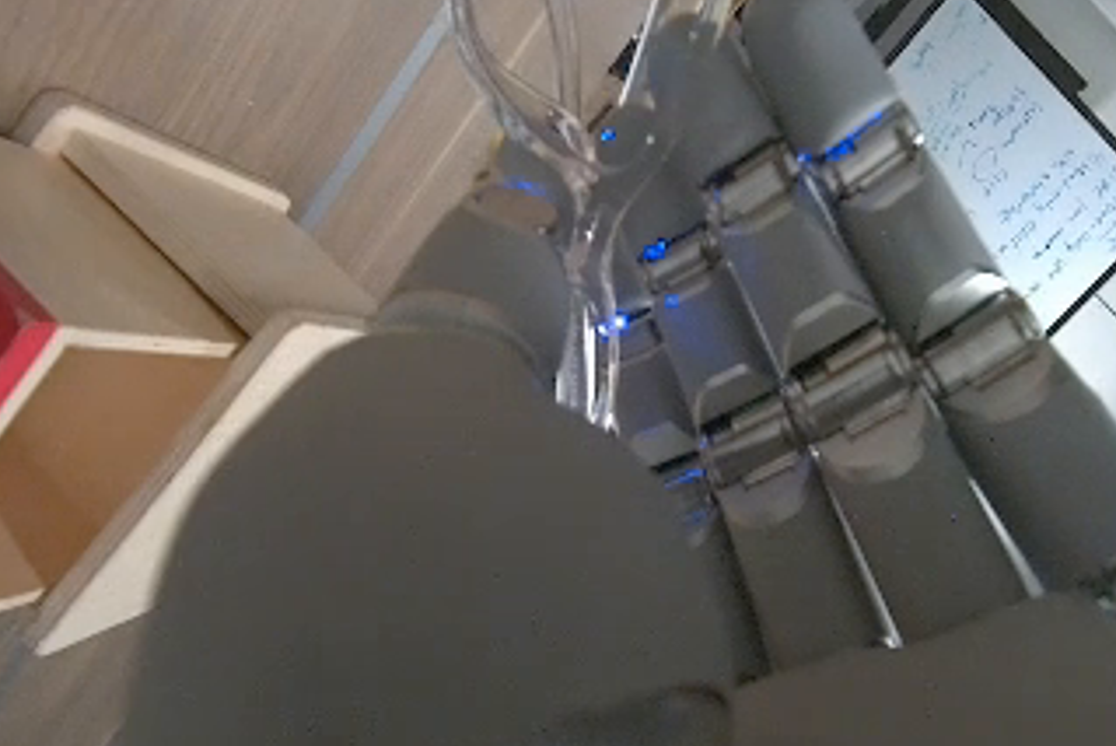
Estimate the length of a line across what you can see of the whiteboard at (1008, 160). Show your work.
True size: about 75.1 cm
Edges: (905, 51), (1109, 267)
Apparent size = sqrt((1109 - 905)^2 + (267 - 51)^2) = 297 px
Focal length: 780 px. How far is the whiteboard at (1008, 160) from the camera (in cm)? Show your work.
Depth = focal length * true size / apparent size = 780 * 75.1 / 297 = 197.2 cm
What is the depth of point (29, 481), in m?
0.297
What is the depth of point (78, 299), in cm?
21.2
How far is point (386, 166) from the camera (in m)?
0.479
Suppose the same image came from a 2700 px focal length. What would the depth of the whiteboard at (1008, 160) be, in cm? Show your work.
Depth = focal length * true size / apparent size = 2700 * 75.1 / 297 = 682.7 cm
